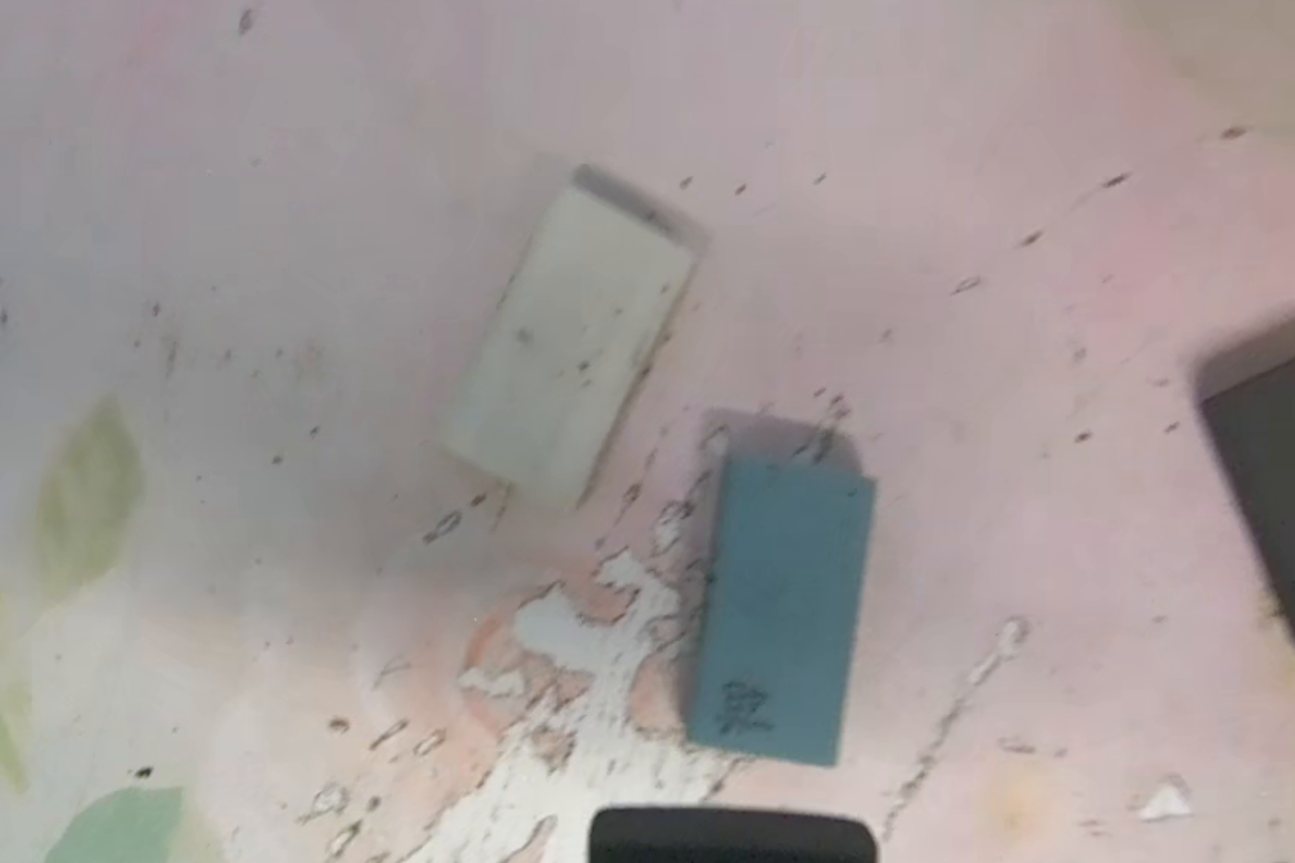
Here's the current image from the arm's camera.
Does the white eraser at (600, 277) measure less than 0.013 m from side to side? Answer yes or no.
Answer: No
Tell me if the blue eraser at (795, 513) is wider than 0.01 m. Answer yes or no.
Answer: Yes
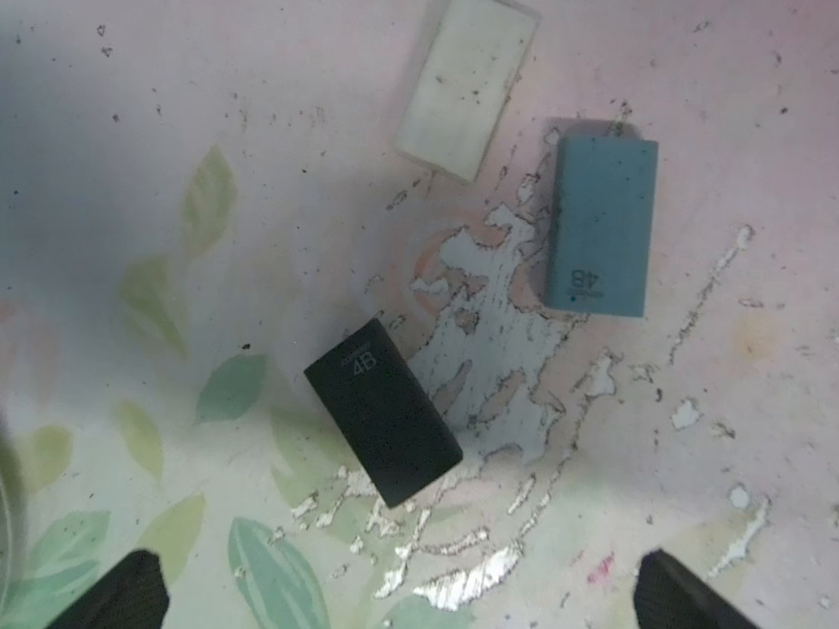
Does the dark eraser at (385, 415) measure less than 0.04 m from side to side? Answer yes or no.
Answer: Yes
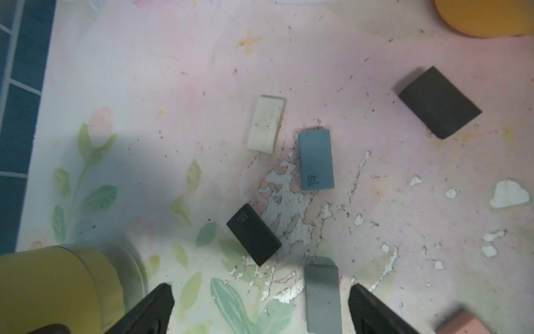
Does the black eraser at (247, 226) measure less than 0.06 m from side to side? Answer yes or no.
Answer: Yes
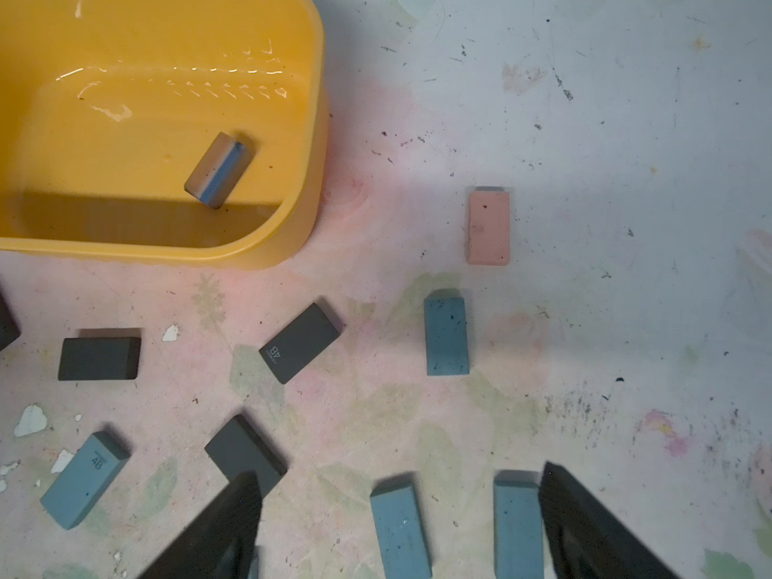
Does the blue-grey eraser at (94, 467) measure less than 0.011 m from side to side? Answer yes or no.
Answer: No
